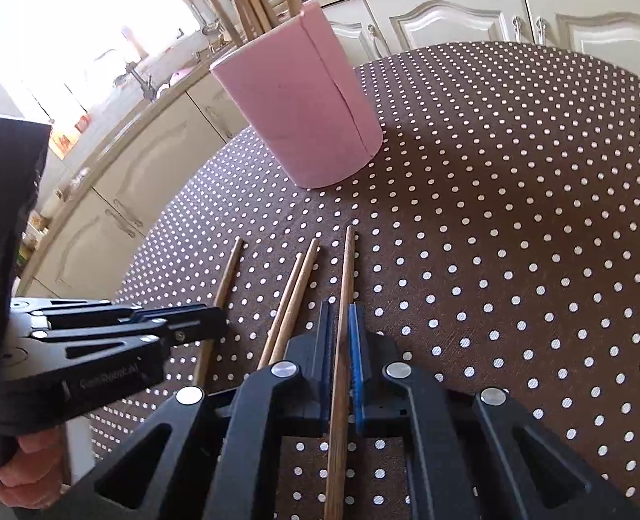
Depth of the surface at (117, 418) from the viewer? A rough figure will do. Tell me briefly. The camera is 186 millimetres from the surface at (117, 418).
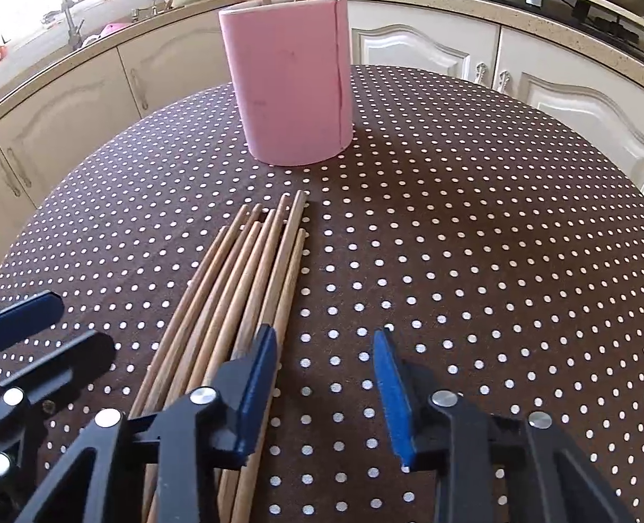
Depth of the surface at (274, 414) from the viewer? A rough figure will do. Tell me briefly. The camera is 118 millimetres from the surface at (274, 414).
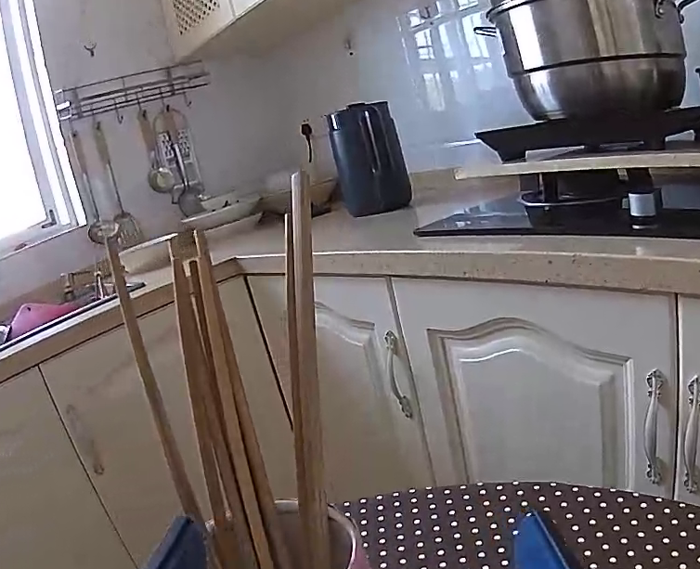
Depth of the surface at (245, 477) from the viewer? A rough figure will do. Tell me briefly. The camera is 223 millimetres from the surface at (245, 477).
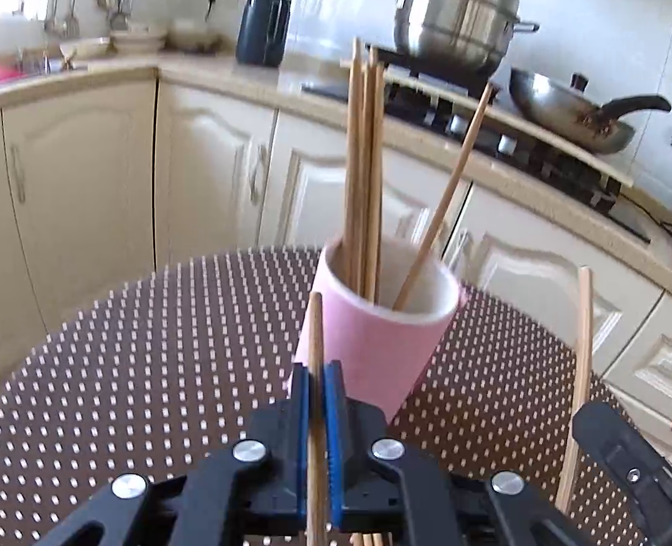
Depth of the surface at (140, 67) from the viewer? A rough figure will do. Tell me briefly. The camera is 777 millimetres from the surface at (140, 67).
